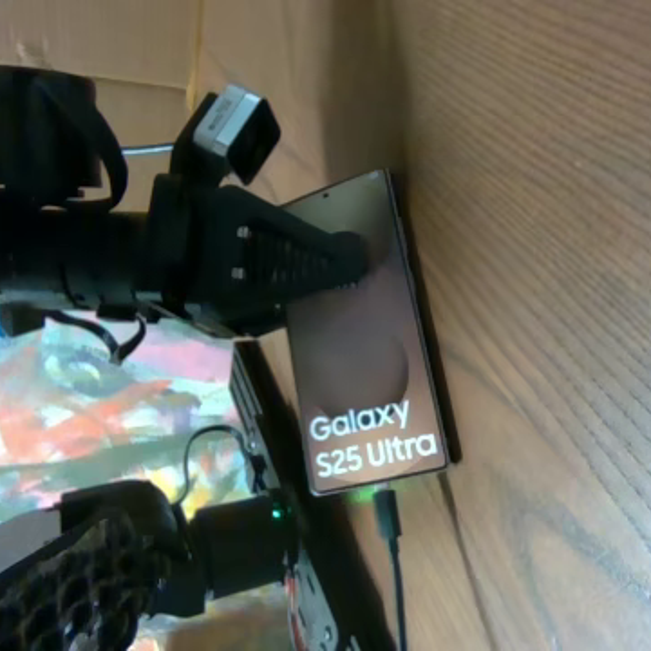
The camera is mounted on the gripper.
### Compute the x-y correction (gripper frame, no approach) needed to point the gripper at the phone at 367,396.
2.4 cm to the left, then 8.7 cm down.

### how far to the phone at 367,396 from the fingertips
20.4 cm.

